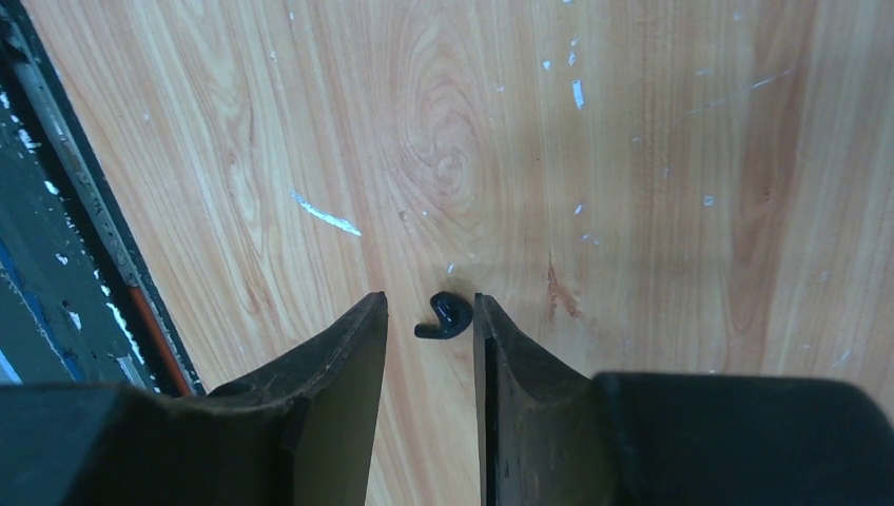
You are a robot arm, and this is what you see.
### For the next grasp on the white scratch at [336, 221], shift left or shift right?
left

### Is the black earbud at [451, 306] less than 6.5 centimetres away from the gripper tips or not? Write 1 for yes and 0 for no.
1

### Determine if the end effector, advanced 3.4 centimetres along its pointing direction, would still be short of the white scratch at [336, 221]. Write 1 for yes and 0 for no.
1

